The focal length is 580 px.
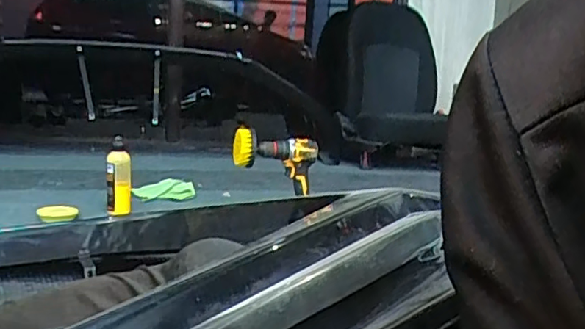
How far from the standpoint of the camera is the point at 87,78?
7.965ft

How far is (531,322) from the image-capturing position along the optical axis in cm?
21.9

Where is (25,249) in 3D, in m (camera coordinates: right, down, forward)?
(-0.469, 0.149, 1.019)

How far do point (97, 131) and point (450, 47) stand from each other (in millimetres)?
1732

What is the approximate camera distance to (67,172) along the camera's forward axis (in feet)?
6.390

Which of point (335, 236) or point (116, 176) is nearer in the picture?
point (335, 236)

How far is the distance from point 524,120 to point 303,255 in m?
0.139

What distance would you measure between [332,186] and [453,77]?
38.45 inches

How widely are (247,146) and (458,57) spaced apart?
1.756m

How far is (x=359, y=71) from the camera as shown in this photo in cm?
255.9

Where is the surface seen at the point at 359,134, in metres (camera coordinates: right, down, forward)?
(0.287, -0.127, 2.480)

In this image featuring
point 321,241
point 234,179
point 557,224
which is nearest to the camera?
point 557,224

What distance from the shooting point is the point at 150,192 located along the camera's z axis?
167.1 cm

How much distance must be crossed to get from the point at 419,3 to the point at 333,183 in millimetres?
1133

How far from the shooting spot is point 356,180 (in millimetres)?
2319

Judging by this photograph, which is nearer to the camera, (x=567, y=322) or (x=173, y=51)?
(x=567, y=322)

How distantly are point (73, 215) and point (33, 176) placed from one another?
0.543 metres

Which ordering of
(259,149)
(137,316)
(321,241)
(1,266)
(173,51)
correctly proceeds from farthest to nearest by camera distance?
(173,51) > (259,149) > (1,266) > (321,241) > (137,316)

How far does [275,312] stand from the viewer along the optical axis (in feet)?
0.764

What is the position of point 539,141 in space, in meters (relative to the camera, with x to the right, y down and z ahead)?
(0.086, -0.008, 0.203)

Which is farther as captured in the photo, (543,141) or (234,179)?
(234,179)

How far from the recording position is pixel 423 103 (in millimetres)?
2642

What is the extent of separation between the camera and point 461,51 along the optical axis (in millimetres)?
2804
